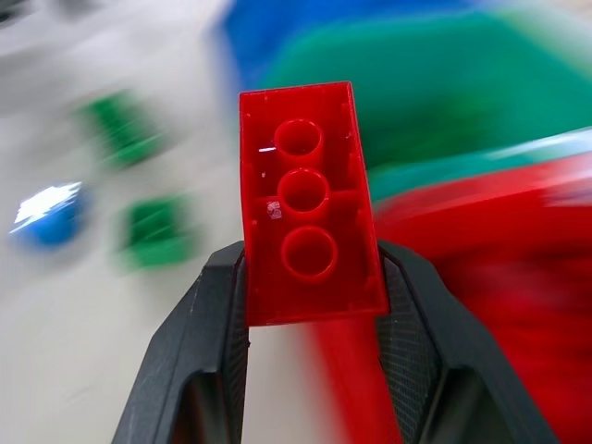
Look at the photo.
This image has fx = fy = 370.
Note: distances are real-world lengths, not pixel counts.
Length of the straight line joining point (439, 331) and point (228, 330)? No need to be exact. 0.04 m
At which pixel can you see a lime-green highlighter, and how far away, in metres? lime-green highlighter not visible
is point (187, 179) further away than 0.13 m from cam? yes
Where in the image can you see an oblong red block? (305, 184)
